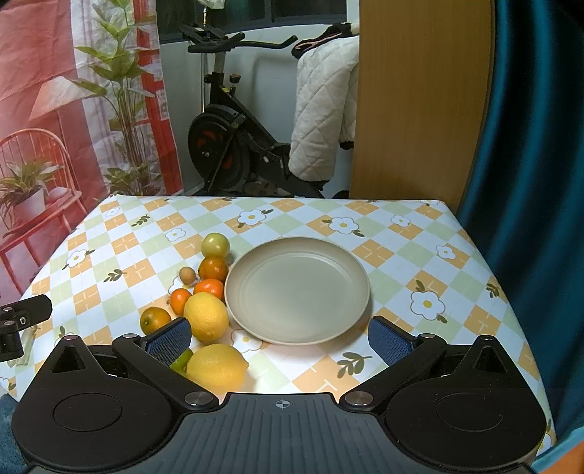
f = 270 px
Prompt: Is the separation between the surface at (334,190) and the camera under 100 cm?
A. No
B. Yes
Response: A

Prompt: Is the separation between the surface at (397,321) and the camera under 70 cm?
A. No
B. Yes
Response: B

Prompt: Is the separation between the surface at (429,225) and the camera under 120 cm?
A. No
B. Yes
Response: B

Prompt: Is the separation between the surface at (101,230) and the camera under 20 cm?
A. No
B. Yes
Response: A

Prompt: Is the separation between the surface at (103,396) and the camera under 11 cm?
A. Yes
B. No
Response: A

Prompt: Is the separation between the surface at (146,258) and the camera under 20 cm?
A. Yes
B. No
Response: B

